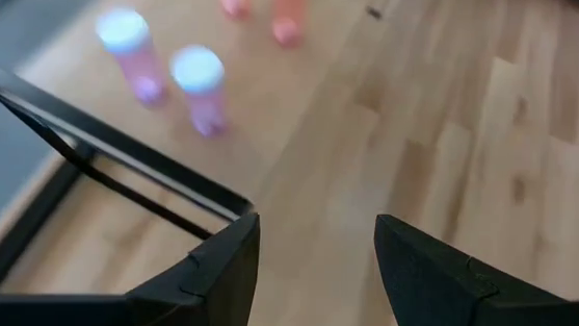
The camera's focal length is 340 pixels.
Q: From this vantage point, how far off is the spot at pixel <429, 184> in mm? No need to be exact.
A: 405 mm.
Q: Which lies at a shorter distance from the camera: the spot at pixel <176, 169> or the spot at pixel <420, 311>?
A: The spot at pixel <420, 311>.
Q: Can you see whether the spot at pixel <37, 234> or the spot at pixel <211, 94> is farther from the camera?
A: The spot at pixel <37, 234>.
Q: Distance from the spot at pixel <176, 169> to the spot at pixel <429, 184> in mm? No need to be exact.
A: 318 mm.
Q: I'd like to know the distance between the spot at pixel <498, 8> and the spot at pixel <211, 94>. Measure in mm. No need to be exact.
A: 557 mm.
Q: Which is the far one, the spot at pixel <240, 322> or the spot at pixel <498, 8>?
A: The spot at pixel <498, 8>.
